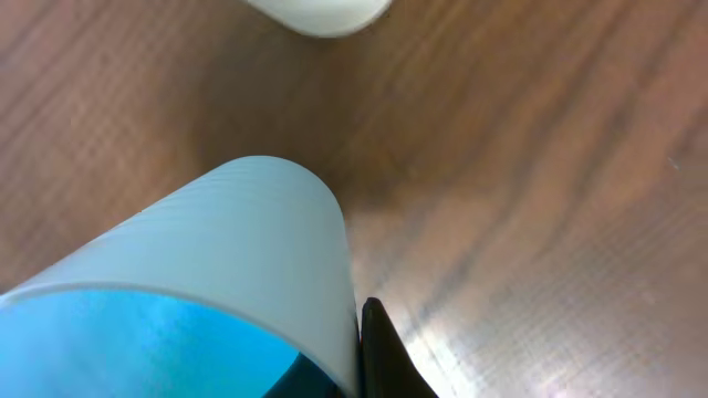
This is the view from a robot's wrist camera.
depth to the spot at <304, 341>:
0.064 m
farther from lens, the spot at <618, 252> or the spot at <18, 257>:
The spot at <18, 257>
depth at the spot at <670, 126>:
0.127 m
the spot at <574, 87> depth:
0.130 m
